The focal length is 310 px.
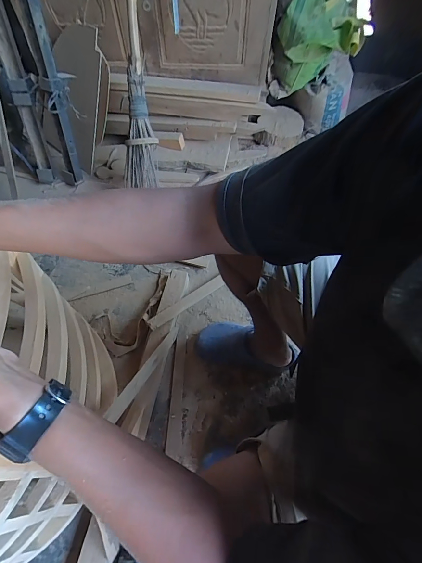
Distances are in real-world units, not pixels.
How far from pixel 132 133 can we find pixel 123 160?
0.223 meters

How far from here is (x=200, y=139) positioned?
1129 millimetres

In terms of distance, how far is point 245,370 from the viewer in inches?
32.06

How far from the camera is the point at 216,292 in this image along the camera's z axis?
3.001 ft

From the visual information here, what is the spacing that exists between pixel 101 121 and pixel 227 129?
1.551 feet

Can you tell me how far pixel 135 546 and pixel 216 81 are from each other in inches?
49.28

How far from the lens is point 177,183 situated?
1156 mm

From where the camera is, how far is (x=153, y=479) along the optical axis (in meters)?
0.249

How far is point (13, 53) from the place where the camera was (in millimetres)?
904

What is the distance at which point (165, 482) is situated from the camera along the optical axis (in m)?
0.254

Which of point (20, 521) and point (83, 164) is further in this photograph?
point (83, 164)

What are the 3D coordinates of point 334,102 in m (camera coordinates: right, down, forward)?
(0.418, -0.615, 1.121)

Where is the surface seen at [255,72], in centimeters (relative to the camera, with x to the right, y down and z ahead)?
(14.3, -69.6, 107.3)

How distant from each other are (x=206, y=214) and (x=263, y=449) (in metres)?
0.319

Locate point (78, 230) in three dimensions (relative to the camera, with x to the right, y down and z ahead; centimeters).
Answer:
(-13.2, -4.9, 29.9)

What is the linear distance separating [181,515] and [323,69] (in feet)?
4.137

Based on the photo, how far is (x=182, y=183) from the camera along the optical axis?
3.823ft

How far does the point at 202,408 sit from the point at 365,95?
4.639ft

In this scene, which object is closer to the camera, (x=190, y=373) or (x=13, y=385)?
(x=13, y=385)

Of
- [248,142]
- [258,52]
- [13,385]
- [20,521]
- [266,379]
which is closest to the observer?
[13,385]

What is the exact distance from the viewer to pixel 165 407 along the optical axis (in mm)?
768

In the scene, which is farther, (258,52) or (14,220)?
(258,52)

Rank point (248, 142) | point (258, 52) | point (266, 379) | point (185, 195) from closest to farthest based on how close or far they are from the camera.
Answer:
point (185, 195) < point (266, 379) < point (258, 52) < point (248, 142)
